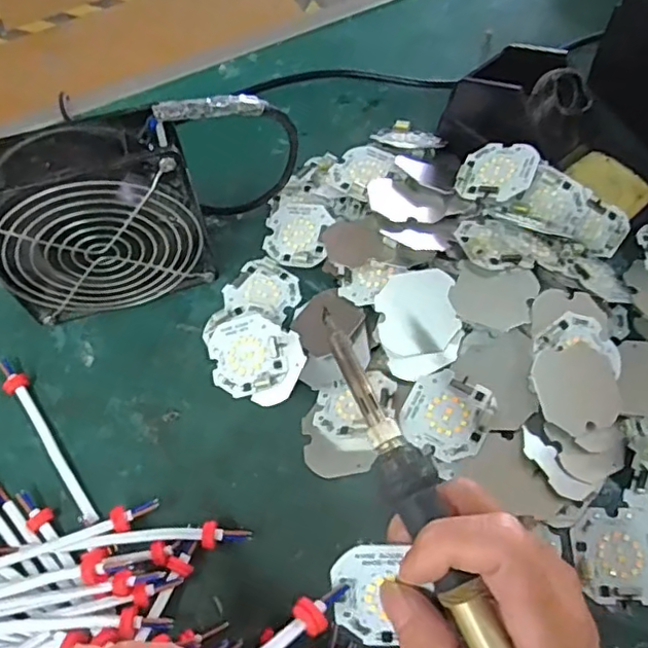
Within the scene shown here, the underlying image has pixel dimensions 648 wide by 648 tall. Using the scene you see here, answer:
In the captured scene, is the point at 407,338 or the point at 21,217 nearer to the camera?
the point at 21,217

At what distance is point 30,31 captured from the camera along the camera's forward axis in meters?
1.733

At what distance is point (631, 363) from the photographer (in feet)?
1.121

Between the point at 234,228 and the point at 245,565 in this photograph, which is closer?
the point at 245,565

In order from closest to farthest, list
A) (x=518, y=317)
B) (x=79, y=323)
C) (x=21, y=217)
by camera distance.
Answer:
(x=21, y=217) → (x=518, y=317) → (x=79, y=323)

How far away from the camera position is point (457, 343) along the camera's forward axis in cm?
35.2

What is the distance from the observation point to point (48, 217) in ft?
1.041

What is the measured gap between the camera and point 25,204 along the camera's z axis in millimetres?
305

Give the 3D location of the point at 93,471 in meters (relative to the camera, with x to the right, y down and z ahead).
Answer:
(-0.132, 0.084, 0.348)

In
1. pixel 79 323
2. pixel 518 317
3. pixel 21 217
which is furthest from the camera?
pixel 79 323

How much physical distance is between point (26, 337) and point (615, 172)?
410mm

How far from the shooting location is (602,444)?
1.084ft

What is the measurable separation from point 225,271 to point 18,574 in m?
0.212

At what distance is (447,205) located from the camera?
0.394 m

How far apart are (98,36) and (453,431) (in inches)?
69.80

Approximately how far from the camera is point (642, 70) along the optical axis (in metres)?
0.427

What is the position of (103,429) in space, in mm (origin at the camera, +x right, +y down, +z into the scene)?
(-131, 62, 361)

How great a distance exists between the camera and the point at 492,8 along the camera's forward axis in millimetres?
539

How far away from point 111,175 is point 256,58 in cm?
25.8

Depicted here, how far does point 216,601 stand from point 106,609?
0.054 metres

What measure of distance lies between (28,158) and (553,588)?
30.6 centimetres

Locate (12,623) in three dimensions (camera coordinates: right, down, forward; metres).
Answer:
(-0.154, 0.148, 0.301)
